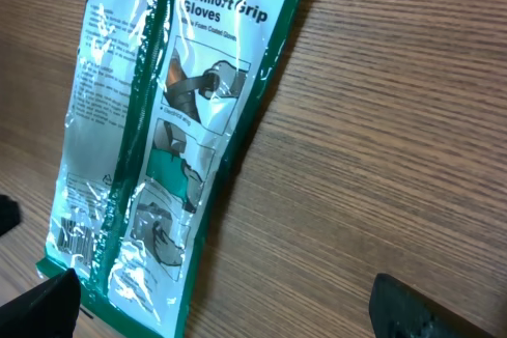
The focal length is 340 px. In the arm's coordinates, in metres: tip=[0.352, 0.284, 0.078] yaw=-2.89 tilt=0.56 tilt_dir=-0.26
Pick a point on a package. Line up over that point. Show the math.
Package: at (210, 26)
Where the gripper would land: (308, 210)
Error right in the picture ≈ -0.049 m
Error up in the picture ≈ 0.091 m
Picture right, in the arm's axes = (cos(yaw), sin(yaw)) = (cos(-2.89), sin(-2.89)) = (-0.969, -0.249)
Picture up, in the arm's axes = (-sin(yaw), cos(yaw)) = (0.249, -0.969)
Move = error right × picture right + error up × picture up = -0.049 × (-0.969, -0.249) + 0.091 × (0.249, -0.969) = (0.070, -0.076) m
New position = tip + move = (0.352, 0.284) + (0.070, -0.076) = (0.422, 0.208) m
Length of the move = √(0.070² + (-0.076)²) = 0.103 m
Lined up before moving (within 0.02 m)? 0.103 ≥ 0.02, so no
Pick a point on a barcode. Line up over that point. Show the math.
Barcode: at (75, 238)
Where the gripper would land: (308, 210)
Error right in the picture ≈ -0.170 m
Error up in the picture ≈ -0.045 m
Picture right, in the arm's axes = (cos(yaw), sin(yaw)) = (cos(-2.89), sin(-2.89)) = (-0.969, -0.249)
Picture up, in the arm's axes = (-sin(yaw), cos(yaw)) = (0.249, -0.969)
Move = error right × picture right + error up × picture up = -0.170 × (-0.969, -0.249) + (-0.045) × (0.249, -0.969) = (0.154, 0.086) m
New position = tip + move = (0.352, 0.284) + (0.154, 0.086) = (0.506, 0.370) m
Length of the move = √(0.154² + 0.086²) = 0.176 m
Lined up before moving (within 0.02 m)? 0.176 ≥ 0.02, so no
